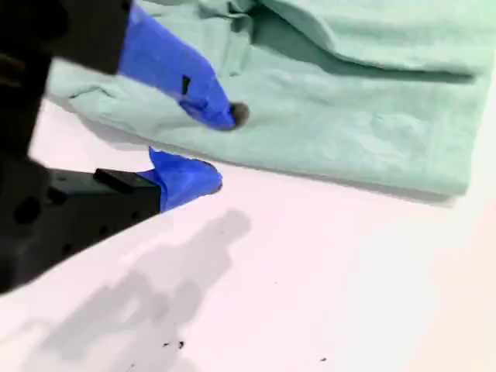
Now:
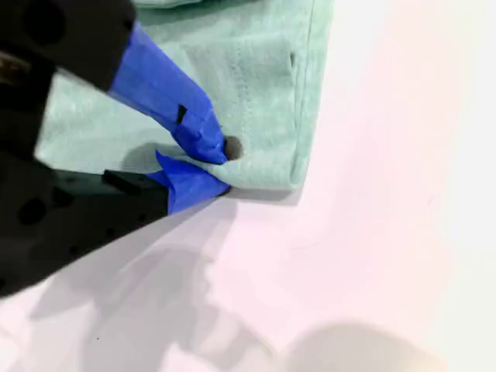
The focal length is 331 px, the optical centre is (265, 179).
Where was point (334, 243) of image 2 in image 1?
[453, 255]
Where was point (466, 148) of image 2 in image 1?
out of view
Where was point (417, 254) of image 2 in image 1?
out of view
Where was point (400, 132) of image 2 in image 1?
out of view
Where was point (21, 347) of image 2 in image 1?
[147, 286]
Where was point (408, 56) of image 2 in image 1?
out of view
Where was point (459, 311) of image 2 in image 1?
out of view
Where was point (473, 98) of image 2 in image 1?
out of view
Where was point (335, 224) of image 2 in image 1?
[455, 241]
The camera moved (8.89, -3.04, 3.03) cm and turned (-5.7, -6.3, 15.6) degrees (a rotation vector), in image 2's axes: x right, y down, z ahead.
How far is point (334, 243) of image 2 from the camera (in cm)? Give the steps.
Same point in image 1: (453, 255)
Lens distortion: too large to triangulate
Depth ≈ 12.7 cm
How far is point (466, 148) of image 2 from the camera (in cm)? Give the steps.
Same point in image 1: out of view, so can't triangulate
Depth ≈ 12.1 cm
